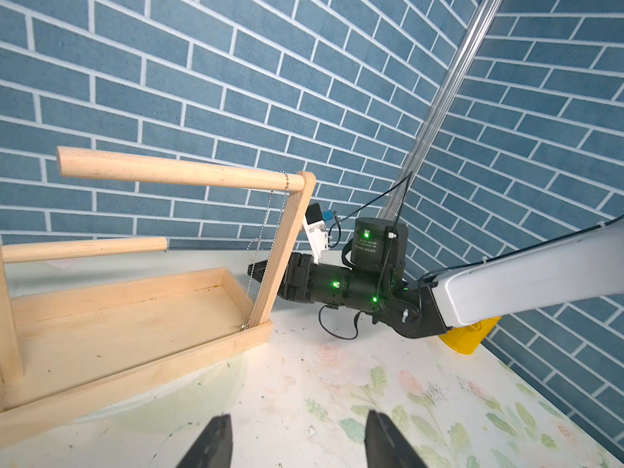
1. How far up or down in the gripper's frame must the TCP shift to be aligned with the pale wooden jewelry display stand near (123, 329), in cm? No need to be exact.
down by 16 cm
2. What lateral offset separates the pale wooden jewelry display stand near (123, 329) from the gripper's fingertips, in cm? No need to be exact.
left by 23 cm
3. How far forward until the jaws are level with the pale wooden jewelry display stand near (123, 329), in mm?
232 mm
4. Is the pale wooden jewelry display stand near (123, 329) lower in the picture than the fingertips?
no
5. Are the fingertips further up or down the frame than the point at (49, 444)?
up
